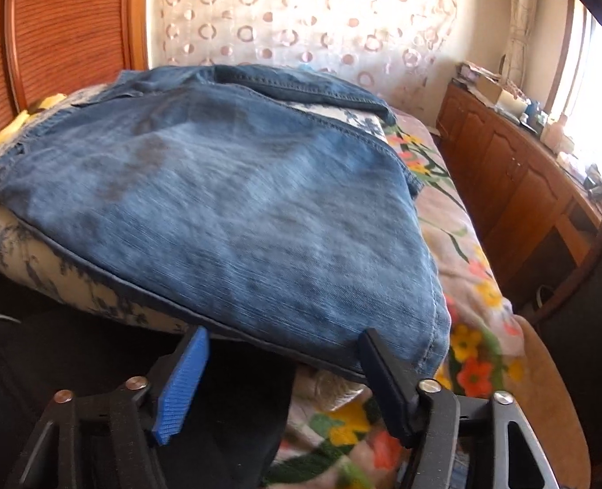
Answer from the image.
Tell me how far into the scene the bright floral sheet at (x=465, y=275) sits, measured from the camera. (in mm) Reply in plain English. About 511mm.
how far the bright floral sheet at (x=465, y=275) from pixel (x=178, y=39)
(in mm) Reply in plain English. Close to 2465mm.
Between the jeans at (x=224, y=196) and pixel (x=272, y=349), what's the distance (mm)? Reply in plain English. approx 91mm
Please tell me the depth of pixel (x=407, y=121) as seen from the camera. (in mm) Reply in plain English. It's roughly 1223mm from the lens.
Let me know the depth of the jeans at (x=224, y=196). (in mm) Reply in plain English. Its depth is about 154mm.
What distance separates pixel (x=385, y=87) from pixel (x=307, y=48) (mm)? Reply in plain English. roughly 658mm
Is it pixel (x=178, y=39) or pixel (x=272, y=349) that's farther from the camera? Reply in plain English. Pixel (x=178, y=39) sits farther back.
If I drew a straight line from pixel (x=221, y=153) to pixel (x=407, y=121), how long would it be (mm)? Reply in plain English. About 1336mm apart.
